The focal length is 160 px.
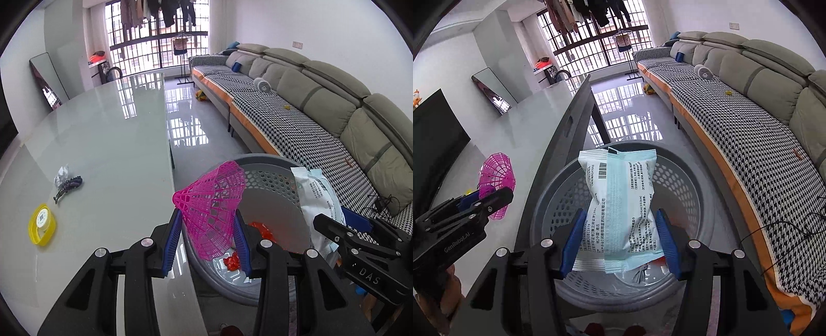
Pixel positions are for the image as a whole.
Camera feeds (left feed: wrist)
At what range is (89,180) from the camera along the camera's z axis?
221mm

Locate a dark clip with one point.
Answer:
(68, 187)

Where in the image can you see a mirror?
(48, 80)

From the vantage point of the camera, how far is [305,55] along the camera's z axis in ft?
3.835

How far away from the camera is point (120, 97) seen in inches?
19.05

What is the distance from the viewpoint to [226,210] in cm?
11.5

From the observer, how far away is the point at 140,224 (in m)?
0.177

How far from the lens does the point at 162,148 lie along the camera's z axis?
274 mm

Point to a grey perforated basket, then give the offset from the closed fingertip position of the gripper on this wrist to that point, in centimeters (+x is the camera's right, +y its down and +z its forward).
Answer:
(268,181), offset (13.2, -1.7, 18.8)

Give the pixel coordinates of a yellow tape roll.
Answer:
[42,224]

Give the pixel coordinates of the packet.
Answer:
[317,199]

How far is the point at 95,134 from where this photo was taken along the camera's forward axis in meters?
0.320

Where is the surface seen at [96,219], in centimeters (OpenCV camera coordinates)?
(-15.5, 6.5, 17.5)

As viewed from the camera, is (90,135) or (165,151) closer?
(165,151)

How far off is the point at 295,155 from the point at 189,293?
2.431ft

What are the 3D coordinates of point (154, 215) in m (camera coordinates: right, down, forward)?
(-0.066, 0.054, 0.187)

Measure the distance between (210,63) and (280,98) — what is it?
160.0 centimetres

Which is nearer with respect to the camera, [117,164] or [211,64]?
[117,164]

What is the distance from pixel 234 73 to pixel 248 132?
4.104ft

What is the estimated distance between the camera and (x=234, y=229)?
10.6 centimetres

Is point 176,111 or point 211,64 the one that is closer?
point 176,111

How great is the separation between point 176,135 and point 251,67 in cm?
130.7

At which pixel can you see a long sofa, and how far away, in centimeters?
(310, 108), 97.3 centimeters
